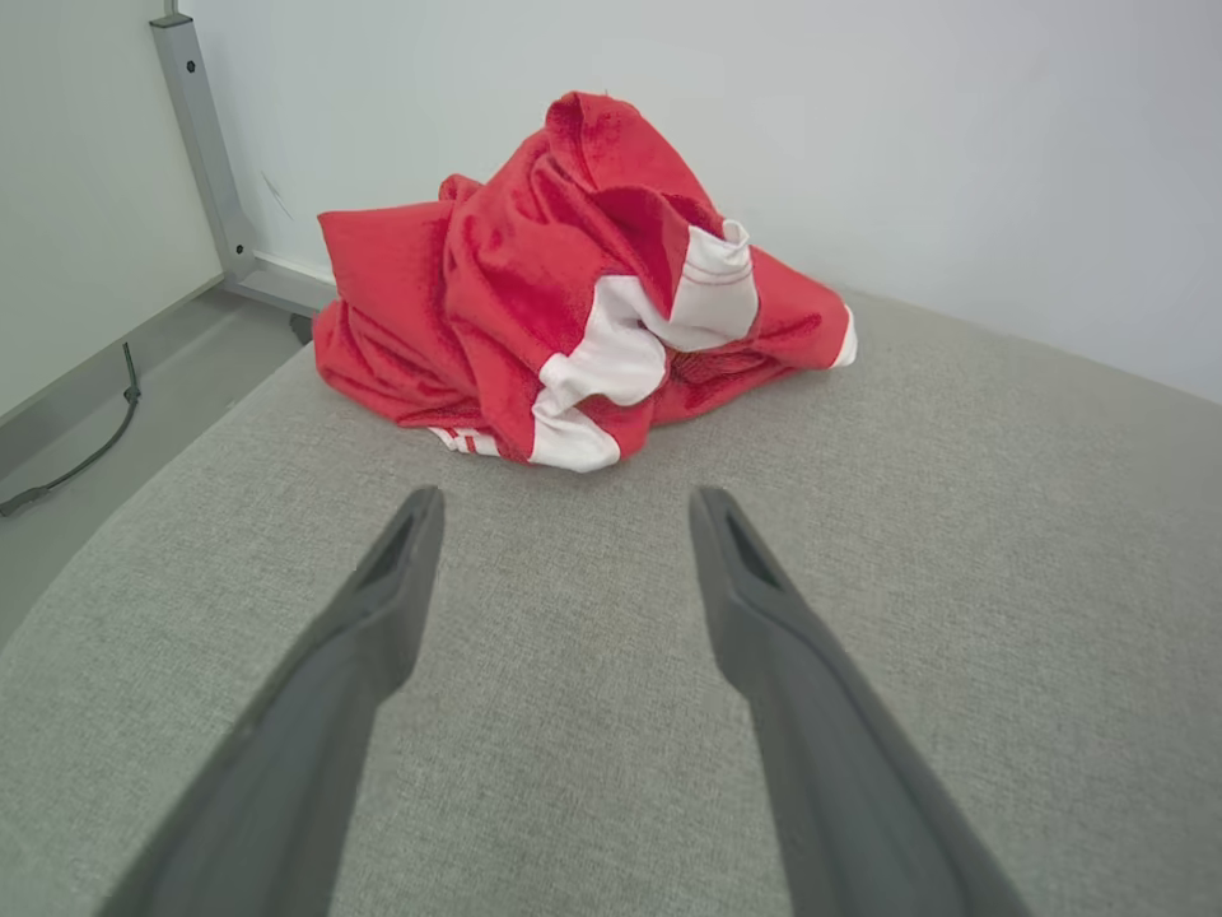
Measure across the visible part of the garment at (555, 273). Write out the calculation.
Actual size ≈ 14.1 cm
Edges: (507, 159), (632, 455)
Size in the image = √((632 - 507)² + (455 - 159)²) = 321 px
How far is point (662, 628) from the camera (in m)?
0.233
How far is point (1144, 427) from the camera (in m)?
0.332
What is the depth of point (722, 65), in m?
0.521
